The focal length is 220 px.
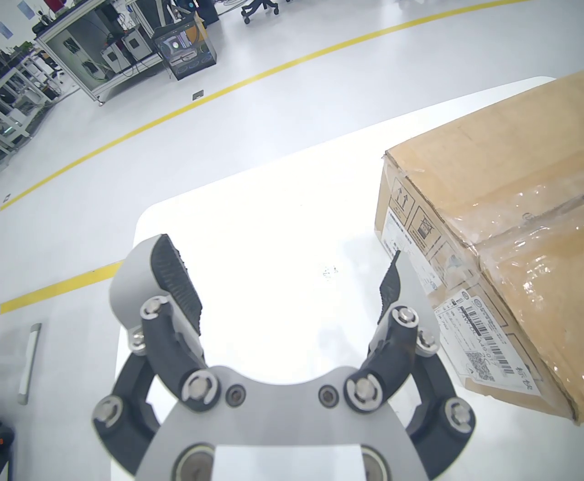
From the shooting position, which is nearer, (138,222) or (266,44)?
(138,222)

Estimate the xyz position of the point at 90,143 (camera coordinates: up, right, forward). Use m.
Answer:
(1.027, -2.007, 2.129)

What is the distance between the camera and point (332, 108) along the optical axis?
4.644 ft

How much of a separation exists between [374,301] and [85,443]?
1.46 meters

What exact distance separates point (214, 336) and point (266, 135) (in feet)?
4.62

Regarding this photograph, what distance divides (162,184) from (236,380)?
68.52 inches

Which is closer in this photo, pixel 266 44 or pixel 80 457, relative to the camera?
pixel 80 457

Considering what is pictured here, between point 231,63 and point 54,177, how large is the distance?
211.4 cm

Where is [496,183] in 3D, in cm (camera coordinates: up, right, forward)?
(4.9, 17.8, 17.1)

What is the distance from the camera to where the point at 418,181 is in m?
0.19

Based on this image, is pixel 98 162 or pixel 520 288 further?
pixel 98 162

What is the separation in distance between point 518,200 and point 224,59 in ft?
9.29

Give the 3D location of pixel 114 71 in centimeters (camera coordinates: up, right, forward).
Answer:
(204.1, -202.1, 239.8)

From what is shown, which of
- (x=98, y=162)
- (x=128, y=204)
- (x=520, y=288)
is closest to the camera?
(x=520, y=288)

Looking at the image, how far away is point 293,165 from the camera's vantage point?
45.6 centimetres

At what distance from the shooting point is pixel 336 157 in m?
0.43

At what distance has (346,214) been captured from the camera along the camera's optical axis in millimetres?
377

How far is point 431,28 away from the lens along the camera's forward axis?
1.58 m

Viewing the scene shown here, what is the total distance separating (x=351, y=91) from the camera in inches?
56.95

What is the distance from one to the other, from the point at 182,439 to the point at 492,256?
20.6 cm

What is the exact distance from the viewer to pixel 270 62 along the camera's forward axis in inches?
74.41

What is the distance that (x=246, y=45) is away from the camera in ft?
7.15

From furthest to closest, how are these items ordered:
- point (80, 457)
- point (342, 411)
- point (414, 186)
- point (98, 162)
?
1. point (98, 162)
2. point (80, 457)
3. point (414, 186)
4. point (342, 411)
